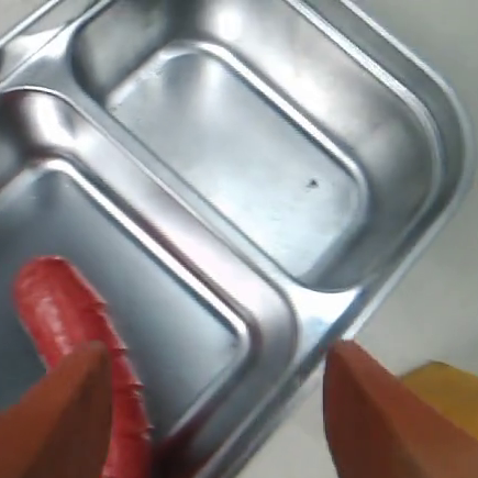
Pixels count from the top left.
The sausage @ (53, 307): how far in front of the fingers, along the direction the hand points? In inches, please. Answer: 3.0 inches
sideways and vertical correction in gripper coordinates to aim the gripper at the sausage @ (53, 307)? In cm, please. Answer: 6.0 centimetres to the left; 2.2 centimetres down
